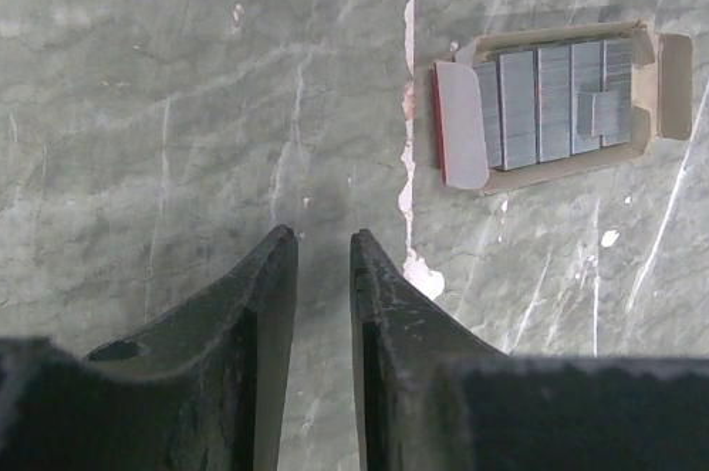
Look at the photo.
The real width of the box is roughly 4.5 centimetres.
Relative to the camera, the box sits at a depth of 19.8 centimetres.
